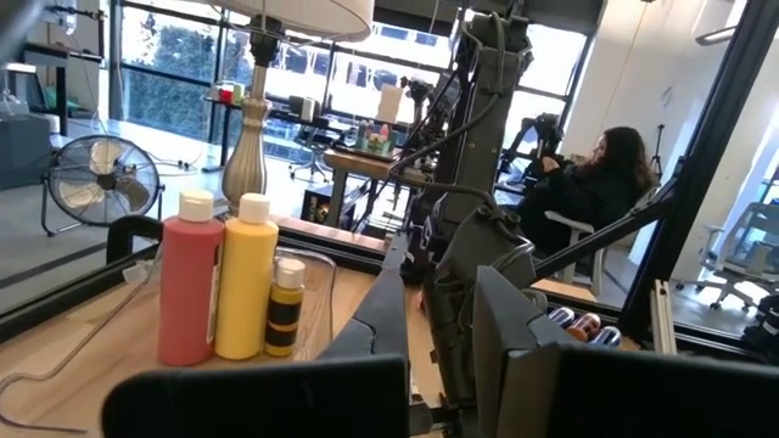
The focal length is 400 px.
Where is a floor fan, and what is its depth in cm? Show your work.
Position in the image: (104, 187)
Opposite edges: (90, 137), (106, 225)
Span in pixels = √((106 - 90)² + (225 - 137)²) = 89 px
True span ≈ 57.9 cm
Depth = focal length · true span / span in pixels = 400 · 57.9 / 89 = 260.2 cm
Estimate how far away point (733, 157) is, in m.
3.418
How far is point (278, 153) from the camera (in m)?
4.040
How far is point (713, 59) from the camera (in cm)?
374.5
